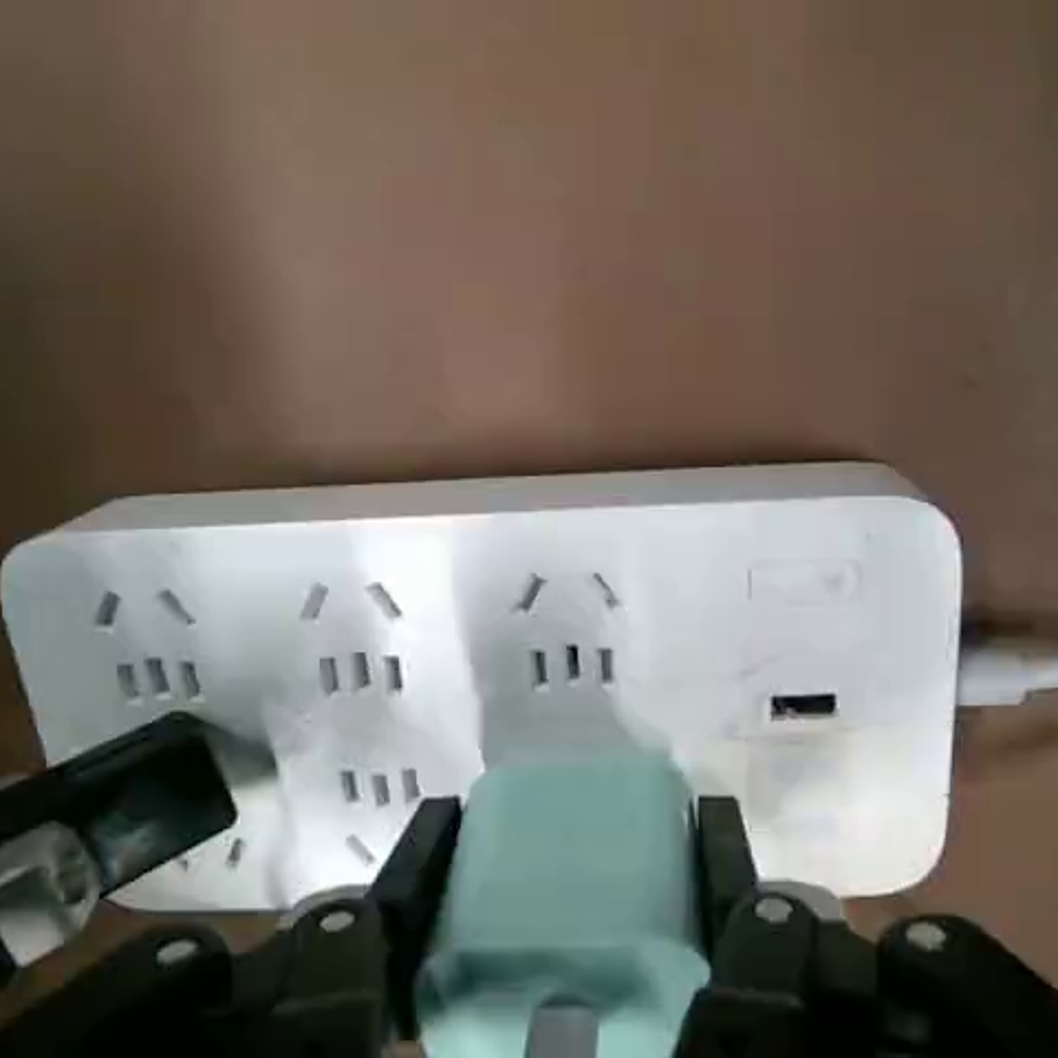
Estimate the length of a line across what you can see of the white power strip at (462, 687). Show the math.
True size ≈ 18.2 cm
Edge pixels: (30, 698), (955, 676)
Apparent size = √((955 − 30)² + (698 − 676)²) = 925 px
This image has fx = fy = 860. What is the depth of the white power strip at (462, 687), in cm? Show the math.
Depth = focal length × true size / apparent size = 860 × 18.2 / 925 = 16.9 cm
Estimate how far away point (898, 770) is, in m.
0.168
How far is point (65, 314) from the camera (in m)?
0.172
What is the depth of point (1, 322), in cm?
17.3
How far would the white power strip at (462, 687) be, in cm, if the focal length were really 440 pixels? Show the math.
Depth = focal length × true size / apparent size = 440 × 18.2 / 925 = 8.7 cm
